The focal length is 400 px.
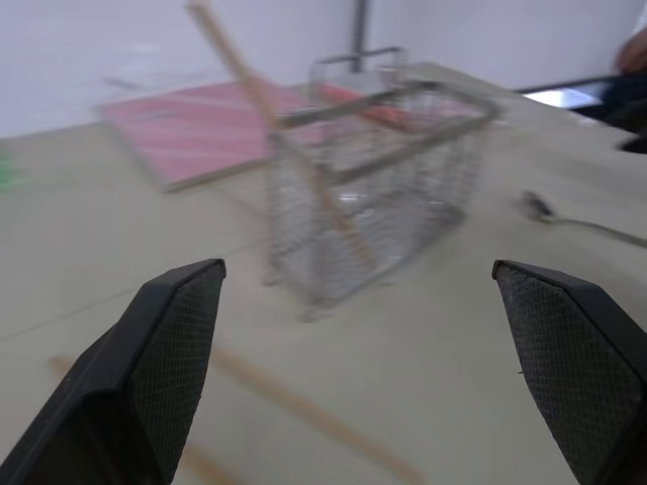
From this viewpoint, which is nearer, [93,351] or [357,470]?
[93,351]

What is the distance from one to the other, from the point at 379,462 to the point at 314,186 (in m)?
0.18

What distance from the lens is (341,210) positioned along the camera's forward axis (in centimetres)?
31.6

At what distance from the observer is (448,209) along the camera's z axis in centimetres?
45.6

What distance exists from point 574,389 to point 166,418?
7.2cm

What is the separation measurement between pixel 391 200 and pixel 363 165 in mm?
138

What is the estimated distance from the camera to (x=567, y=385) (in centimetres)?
7.3

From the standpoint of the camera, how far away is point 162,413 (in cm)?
6.6

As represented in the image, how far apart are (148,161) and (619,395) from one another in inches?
20.56

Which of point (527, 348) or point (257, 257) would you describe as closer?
point (527, 348)

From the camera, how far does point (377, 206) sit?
1.324 ft

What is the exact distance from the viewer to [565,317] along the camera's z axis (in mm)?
74

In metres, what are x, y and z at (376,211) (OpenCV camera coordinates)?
(0.052, -0.032, 0.400)

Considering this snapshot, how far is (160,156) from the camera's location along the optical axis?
50.3 cm

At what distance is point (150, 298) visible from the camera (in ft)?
0.24

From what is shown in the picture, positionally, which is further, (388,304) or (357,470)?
(388,304)

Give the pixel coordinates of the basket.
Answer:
(378, 187)

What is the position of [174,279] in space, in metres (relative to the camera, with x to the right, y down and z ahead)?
(-0.029, 0.007, 0.079)
